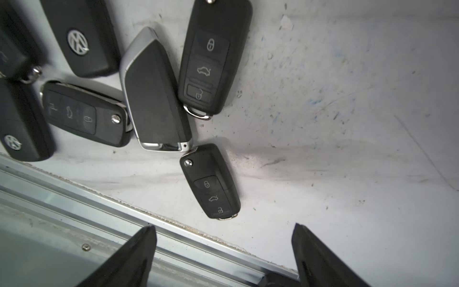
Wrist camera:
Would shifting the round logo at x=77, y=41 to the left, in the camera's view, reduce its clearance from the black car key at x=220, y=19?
no
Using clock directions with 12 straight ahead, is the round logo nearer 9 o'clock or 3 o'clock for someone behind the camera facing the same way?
9 o'clock
